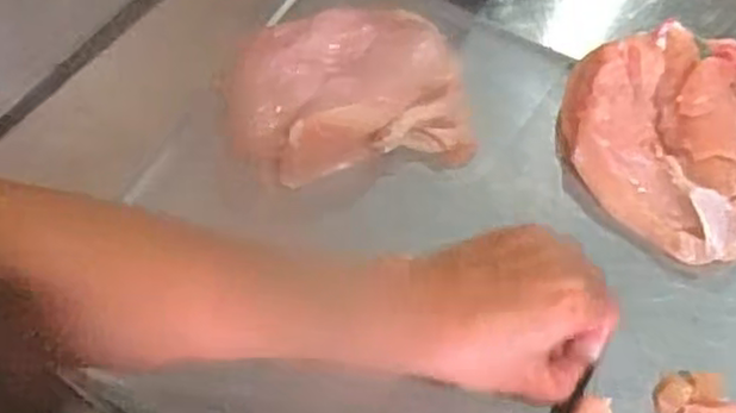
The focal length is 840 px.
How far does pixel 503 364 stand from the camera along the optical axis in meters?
0.398

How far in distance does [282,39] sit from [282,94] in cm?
4.8

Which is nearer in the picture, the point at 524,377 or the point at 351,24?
the point at 524,377

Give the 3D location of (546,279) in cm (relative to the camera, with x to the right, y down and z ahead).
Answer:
(8.5, 3.4, 39.3)

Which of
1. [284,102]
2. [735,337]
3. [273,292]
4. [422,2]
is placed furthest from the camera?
[422,2]

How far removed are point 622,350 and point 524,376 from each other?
8.4cm

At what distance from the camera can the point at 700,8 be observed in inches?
22.68

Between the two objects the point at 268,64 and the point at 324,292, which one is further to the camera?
the point at 268,64

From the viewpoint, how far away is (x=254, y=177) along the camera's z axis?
51.6 cm

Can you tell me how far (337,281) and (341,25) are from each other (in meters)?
0.216

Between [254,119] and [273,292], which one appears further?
[254,119]

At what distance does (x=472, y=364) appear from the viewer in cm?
39.6

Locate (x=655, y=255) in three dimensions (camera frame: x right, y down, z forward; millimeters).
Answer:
(167, 28, 478)

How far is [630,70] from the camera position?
1.663ft

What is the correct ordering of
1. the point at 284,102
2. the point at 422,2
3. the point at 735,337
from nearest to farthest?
the point at 735,337, the point at 284,102, the point at 422,2

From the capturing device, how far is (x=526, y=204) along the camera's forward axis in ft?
1.662

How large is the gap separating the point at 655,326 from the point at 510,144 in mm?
141

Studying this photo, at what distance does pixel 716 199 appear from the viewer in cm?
47.0

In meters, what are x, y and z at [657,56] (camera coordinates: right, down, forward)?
(0.181, -0.094, 0.511)

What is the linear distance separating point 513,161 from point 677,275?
4.67 inches

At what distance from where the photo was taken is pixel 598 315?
397 mm

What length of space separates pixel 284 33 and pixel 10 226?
0.238 meters

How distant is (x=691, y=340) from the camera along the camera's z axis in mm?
457
